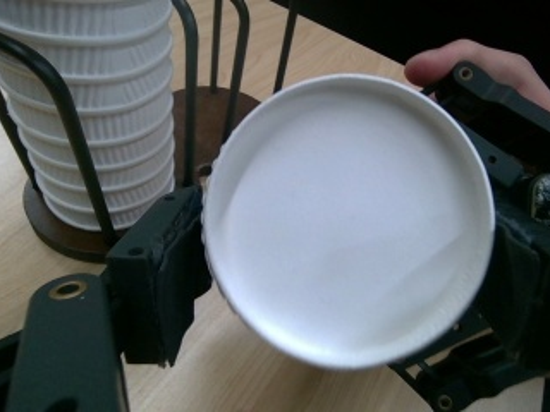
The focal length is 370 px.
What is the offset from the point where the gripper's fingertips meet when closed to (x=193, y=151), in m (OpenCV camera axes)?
(-0.066, -0.037, 0.130)

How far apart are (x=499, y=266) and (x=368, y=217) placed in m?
0.030

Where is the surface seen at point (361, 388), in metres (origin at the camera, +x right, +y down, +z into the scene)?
(0.047, 0.099, 0.198)

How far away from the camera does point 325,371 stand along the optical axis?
202 mm

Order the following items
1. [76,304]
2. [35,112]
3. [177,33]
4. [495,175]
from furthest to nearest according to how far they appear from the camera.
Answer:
[177,33]
[35,112]
[495,175]
[76,304]

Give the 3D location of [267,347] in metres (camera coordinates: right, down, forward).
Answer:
(-0.004, 0.078, 0.206)

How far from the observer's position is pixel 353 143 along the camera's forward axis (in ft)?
0.282

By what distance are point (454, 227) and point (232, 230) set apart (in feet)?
0.163

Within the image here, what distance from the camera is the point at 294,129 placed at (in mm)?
87

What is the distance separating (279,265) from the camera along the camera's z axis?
0.084 meters

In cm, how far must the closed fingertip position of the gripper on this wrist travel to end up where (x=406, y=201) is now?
3.2

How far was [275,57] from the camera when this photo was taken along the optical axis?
0.438 m

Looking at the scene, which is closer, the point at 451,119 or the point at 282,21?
the point at 451,119

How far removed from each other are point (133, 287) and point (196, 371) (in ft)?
0.464

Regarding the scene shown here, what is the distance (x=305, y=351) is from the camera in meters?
0.076

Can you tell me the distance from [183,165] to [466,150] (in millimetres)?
217

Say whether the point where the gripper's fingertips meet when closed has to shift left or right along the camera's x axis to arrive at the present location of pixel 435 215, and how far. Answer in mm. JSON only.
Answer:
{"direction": "right", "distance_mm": 22}

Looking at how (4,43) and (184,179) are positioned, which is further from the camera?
(184,179)

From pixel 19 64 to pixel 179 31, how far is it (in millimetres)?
322

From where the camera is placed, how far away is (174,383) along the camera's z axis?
7.37 inches

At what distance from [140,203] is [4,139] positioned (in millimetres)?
137

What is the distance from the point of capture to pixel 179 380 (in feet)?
0.619

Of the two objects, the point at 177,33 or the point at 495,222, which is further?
the point at 177,33

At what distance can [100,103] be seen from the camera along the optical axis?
0.538 ft

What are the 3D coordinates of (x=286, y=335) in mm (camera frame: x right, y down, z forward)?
(2, 27, 78)

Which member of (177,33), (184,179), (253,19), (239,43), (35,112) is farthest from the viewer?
(253,19)

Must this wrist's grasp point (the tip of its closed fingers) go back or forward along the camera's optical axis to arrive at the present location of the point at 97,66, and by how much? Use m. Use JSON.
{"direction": "forward", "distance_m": 0.041}
